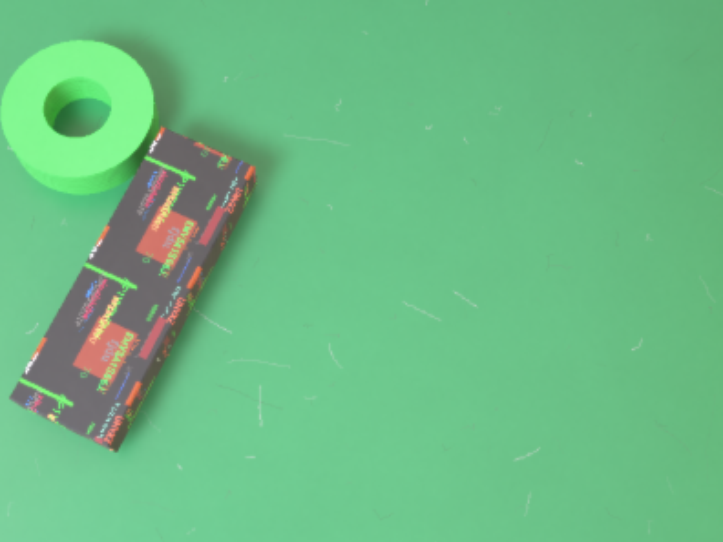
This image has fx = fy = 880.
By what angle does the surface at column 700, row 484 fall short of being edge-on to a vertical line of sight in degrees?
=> around 90 deg
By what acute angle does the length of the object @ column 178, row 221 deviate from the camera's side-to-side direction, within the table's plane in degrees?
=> around 66 deg
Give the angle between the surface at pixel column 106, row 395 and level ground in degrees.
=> around 0 deg
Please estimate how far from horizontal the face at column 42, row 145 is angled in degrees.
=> around 0 deg
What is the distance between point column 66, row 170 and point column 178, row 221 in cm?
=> around 5.8 cm
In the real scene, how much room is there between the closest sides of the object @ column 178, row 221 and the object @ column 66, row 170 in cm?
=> around 0.5 cm
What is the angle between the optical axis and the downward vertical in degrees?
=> around 20 deg
